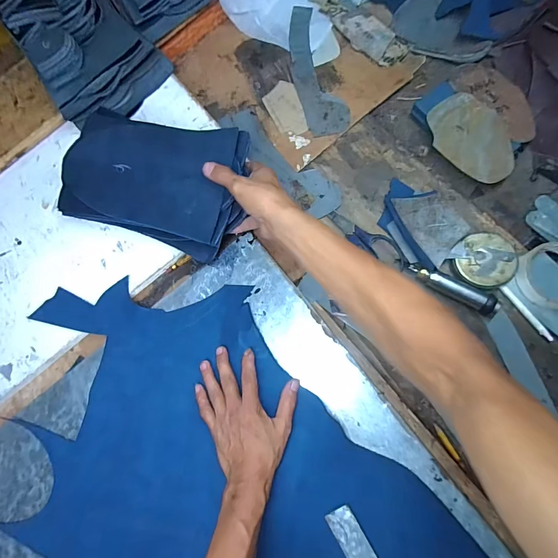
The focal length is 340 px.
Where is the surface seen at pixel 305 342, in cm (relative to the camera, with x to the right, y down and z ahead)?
(3.6, 8.7, 46.1)

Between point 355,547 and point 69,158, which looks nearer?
point 355,547

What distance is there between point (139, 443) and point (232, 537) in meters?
0.192

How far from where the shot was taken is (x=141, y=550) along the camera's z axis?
434 mm

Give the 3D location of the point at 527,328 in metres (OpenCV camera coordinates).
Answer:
(0.326, 0.065, 0.441)

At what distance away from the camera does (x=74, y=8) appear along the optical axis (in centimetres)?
48.3

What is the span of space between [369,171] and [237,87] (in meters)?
0.279

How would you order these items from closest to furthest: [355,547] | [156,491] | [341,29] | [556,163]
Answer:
[355,547]
[156,491]
[556,163]
[341,29]

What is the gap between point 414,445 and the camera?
40.7 centimetres

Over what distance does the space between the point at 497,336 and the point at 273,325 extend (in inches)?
11.69

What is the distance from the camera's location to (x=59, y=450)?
48.3cm

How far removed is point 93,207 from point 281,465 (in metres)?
0.437

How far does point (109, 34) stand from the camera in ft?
1.725

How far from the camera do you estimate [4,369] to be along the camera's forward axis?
514mm

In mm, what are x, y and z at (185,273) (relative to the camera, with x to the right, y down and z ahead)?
(-143, -8, 518)

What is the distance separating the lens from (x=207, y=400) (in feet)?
1.474

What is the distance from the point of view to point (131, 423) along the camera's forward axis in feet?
1.551

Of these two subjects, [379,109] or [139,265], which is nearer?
[139,265]

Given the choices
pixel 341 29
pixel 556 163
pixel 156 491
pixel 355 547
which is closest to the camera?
pixel 355 547

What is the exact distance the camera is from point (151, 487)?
0.452m

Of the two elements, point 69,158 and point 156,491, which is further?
point 69,158

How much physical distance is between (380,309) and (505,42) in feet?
1.696

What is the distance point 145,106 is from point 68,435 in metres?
0.521
